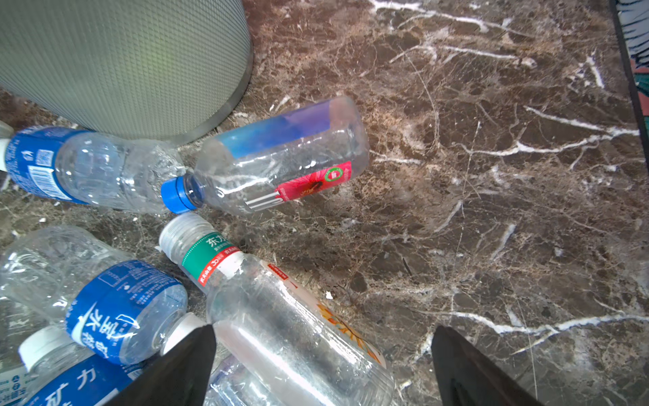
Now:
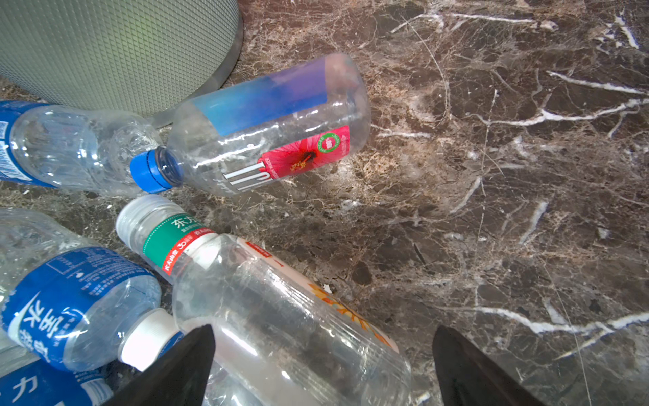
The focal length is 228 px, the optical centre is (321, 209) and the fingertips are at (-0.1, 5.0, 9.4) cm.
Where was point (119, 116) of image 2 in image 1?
[149, 146]
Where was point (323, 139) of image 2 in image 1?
[329, 172]
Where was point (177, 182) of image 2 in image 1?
[199, 203]
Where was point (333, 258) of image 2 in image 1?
[334, 269]
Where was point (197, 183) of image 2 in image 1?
[218, 205]
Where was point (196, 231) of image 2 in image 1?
[226, 250]
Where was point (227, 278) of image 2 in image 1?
[250, 292]
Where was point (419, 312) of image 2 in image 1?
[405, 315]
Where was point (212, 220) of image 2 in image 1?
[228, 234]
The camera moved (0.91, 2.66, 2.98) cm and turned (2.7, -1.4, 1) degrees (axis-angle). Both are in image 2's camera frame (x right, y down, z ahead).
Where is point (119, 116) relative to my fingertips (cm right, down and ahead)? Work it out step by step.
Same point in image 1: (149, 146)
Lens distortion: small
With the camera's turn undone = (149, 146) rotated by (-2.7, 1.4, -1) degrees = (159, 161)
Parallax in y = 161 - 116 = 45 px
Pixels from centre = 161 - 209 = -48 px
Depth = (focal length * move down - pixels from centre * move ahead) / parallax = (228 * 2.66 - (-48) * 2.98) / 45 = (606.48 - (-143.04)) / 45 = 749.52 / 45 = 16.7 cm
Right of the camera: about -14.9 cm
Down from the camera: about -6.4 cm
From the fingertips = (right, down, depth) - fingertips = (-14.9, -6.4, 16.7) - (-0.1, 5.0, 9.4) = (-14.8, -11.4, 7.3) cm
Would closing now pinch that exact spot? no
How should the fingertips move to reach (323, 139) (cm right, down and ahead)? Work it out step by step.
Same point in image 1: (329, 172)
Lens distortion: small
With the camera's turn undone = (329, 172) rotated by (-2.7, 1.4, -1) degrees = (334, 183)
Parallax in y = 183 - 139 = 44 px
Pixels from centre = 183 - 209 = -26 px
Depth = (focal length * move down - pixels from centre * move ahead) / parallax = (228 * 2.66 - (-26) * 2.98) / 44 = (606.48 - (-77.48)) / 44 = 683.96 / 44 = 15.5 cm
Right of the camera: about 0.1 cm
Down from the camera: about -4.5 cm
From the fingertips = (right, down, depth) - fingertips = (0.1, -4.5, 15.5) - (-0.1, 5.0, 9.4) = (0.2, -9.5, 6.1) cm
Would closing now pinch that exact spot? no
